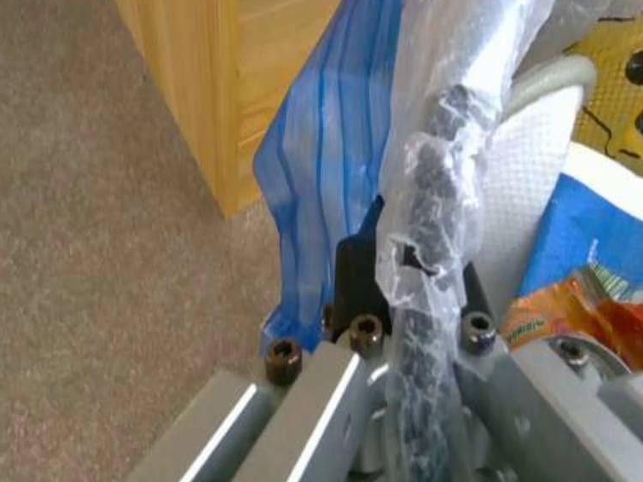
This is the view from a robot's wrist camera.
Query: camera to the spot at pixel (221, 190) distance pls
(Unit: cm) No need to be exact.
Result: 46 centimeters
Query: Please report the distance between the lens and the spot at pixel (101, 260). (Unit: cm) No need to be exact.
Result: 44 centimeters
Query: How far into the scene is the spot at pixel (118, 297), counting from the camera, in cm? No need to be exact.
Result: 43 centimeters
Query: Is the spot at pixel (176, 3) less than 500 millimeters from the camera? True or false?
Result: true
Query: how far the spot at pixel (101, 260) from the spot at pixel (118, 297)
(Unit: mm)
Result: 37 millimeters
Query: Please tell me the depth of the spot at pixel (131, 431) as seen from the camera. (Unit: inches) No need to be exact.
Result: 15 inches
